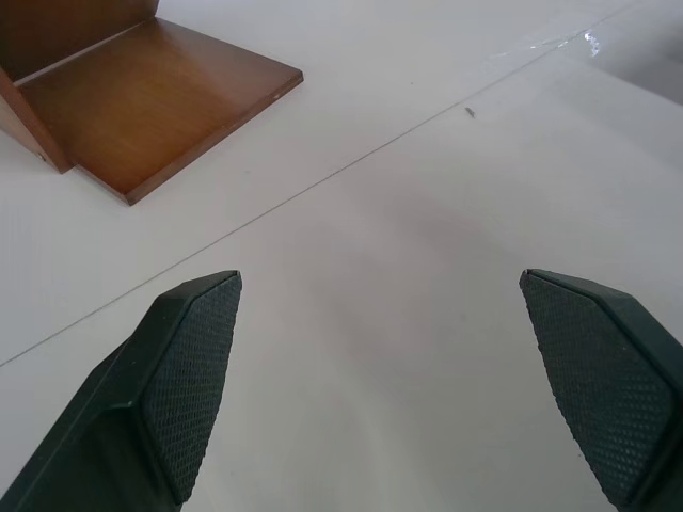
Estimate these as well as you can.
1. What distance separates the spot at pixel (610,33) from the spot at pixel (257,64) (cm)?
29
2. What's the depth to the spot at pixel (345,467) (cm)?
15
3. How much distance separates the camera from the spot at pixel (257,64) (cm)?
32
